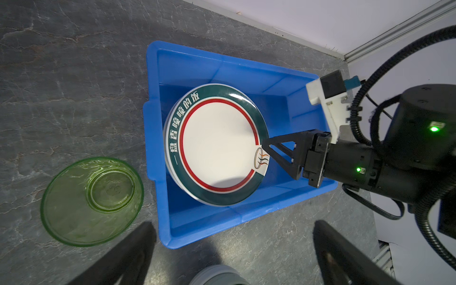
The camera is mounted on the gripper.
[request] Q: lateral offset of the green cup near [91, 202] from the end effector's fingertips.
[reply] left: 19.9 cm
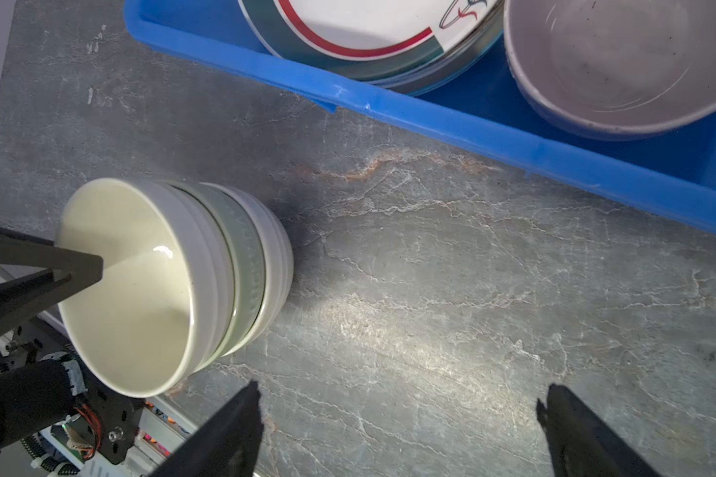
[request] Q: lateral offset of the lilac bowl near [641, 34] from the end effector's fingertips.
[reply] right: 13.8 cm
